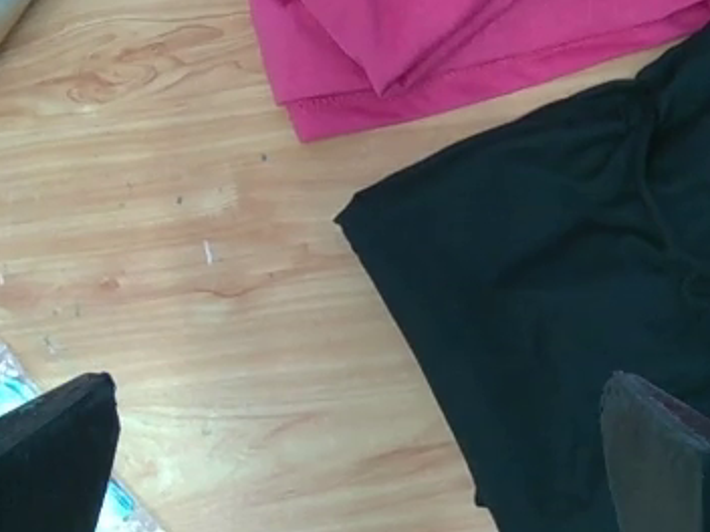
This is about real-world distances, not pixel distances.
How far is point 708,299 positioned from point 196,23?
0.271 m

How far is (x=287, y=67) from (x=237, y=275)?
100 millimetres

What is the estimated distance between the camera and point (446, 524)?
0.386 m

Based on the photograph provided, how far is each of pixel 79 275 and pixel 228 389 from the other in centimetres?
9.3

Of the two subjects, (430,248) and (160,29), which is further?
(160,29)

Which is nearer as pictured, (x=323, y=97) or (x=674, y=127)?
(x=674, y=127)

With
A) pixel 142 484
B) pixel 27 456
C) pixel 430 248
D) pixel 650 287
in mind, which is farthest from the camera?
pixel 142 484

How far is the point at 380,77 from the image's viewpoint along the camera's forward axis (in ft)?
1.252

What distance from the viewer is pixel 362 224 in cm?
39.4

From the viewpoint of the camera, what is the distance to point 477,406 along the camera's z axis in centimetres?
37.1

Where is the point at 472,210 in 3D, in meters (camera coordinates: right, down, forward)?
(0.052, -0.024, 0.381)

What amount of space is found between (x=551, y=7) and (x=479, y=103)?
54 millimetres

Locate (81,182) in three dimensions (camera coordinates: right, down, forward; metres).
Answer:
(-0.133, -0.041, 0.430)

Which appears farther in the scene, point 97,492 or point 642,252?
point 642,252

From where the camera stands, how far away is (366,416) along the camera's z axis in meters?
0.397

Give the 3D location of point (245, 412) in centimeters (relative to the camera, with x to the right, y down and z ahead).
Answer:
(-5.1, 6.8, 40.6)

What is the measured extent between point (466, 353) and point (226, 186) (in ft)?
0.462

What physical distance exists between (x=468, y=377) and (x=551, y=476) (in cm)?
5.4

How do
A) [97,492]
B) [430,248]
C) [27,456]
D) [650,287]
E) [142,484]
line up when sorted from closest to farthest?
1. [27,456]
2. [97,492]
3. [650,287]
4. [430,248]
5. [142,484]

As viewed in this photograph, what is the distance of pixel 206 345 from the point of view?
41.2 centimetres

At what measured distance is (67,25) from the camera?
441 mm

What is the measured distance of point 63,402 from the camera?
0.129 metres

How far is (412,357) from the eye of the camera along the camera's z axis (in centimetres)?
39.7
